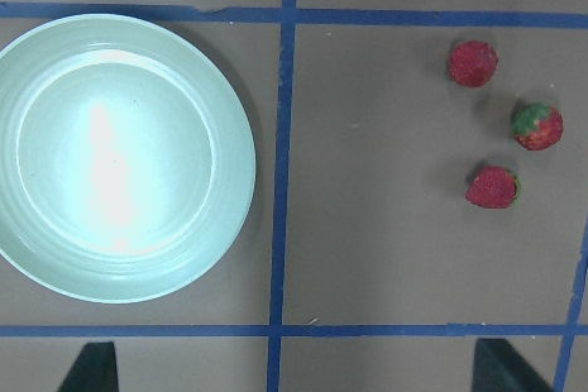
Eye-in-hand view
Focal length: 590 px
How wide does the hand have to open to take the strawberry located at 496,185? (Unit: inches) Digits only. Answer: 1.2
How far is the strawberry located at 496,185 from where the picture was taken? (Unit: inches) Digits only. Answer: 16.1
